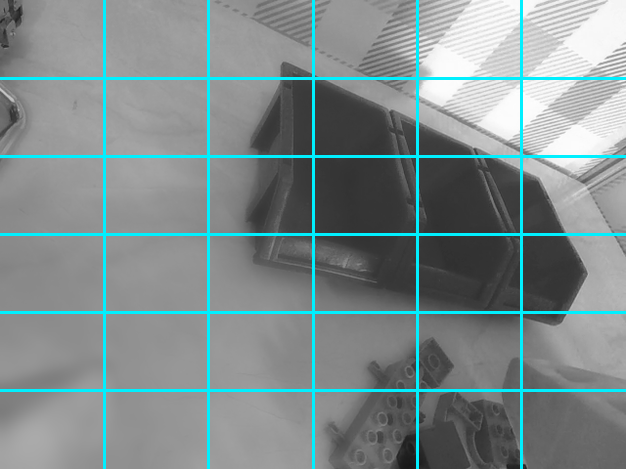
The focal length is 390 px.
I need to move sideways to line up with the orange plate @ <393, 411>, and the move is 6 cm right.
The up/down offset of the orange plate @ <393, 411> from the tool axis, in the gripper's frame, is 17 cm down.
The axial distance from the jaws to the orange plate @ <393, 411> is 13 cm.
